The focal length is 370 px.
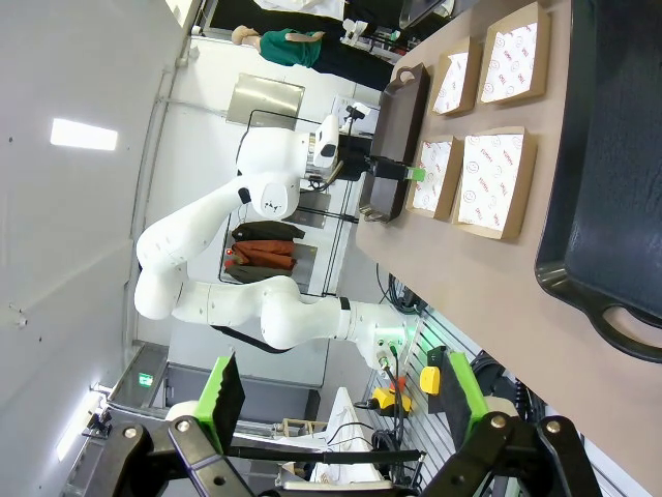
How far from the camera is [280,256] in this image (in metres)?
4.191

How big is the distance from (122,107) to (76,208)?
1.060m

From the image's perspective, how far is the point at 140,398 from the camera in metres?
3.480

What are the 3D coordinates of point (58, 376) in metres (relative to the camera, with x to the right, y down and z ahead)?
(-2.193, 0.949, 2.325)

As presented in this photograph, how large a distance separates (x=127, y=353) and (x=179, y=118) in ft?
9.454

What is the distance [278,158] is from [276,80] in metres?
3.983

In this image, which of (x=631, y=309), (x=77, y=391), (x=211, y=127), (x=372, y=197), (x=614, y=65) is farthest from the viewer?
(x=211, y=127)

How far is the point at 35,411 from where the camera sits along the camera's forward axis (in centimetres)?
193.9

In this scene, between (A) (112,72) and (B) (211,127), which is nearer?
(A) (112,72)

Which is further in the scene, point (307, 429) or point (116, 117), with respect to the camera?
point (307, 429)

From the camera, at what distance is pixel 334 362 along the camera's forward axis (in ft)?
13.893

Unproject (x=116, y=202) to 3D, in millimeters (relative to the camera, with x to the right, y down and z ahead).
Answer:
(-2082, -531, 3174)

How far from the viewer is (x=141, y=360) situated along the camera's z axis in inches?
164.81

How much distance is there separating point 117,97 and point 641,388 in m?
3.580

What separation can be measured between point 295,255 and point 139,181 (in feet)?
6.670

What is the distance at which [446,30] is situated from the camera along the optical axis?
2.350 feet

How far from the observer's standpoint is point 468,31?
0.615 m

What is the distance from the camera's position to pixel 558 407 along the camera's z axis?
1.023 feet

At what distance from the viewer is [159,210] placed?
409.8 cm

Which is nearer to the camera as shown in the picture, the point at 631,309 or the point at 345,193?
the point at 631,309

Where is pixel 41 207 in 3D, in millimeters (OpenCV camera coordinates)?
(-1920, -330, 1936)

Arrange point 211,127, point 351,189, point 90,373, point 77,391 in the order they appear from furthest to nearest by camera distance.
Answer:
1. point 351,189
2. point 211,127
3. point 90,373
4. point 77,391

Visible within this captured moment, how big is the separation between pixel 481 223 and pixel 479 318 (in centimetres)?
13.1
